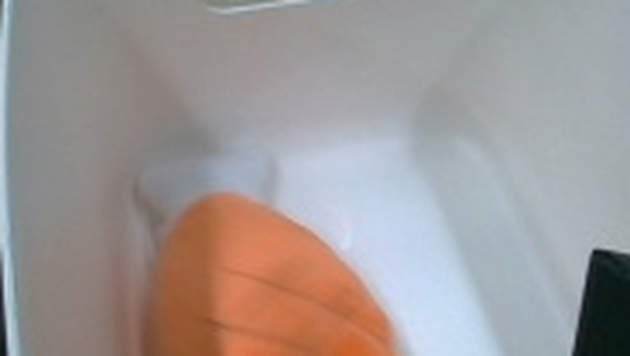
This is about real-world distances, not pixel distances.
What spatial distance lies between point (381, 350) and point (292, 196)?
92 millimetres

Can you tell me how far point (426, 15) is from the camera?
0.957 ft

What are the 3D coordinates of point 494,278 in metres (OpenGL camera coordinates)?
(0.071, -0.041, -0.310)

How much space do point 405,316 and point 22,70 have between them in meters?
0.180

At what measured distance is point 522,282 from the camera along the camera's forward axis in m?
0.310

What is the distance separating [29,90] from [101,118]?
7.1cm

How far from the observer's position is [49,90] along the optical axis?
0.668 feet

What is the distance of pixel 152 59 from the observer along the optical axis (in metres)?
0.264

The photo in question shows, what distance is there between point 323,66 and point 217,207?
2.81 inches

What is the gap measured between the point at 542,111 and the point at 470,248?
6.1 cm

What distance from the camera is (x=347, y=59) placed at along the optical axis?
0.300 m

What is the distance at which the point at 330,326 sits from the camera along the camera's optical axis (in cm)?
24.5

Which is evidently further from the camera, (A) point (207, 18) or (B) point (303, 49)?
(B) point (303, 49)

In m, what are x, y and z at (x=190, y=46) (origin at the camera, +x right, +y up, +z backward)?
(-0.046, 0.047, -0.268)

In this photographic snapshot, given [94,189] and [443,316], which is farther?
[443,316]

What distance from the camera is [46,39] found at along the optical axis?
20.4 centimetres

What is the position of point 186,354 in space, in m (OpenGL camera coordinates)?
(-0.043, -0.059, -0.243)

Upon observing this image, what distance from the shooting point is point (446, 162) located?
0.337 meters

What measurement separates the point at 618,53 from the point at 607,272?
196mm

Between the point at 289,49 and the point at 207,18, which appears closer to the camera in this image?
the point at 207,18

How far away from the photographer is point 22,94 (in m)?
0.175
